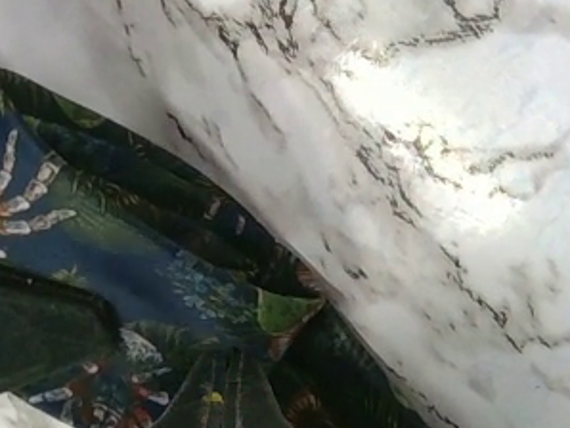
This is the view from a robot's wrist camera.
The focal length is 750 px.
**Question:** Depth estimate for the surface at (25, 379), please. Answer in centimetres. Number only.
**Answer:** 13.6

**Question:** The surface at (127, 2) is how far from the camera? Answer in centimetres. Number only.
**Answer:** 16.7

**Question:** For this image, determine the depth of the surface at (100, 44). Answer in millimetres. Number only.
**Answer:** 173

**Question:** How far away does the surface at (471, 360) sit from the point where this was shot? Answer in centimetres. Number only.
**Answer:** 13.9

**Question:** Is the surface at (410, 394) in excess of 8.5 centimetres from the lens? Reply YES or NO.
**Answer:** YES

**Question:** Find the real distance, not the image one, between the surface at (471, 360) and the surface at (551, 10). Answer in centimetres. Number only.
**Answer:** 6.2

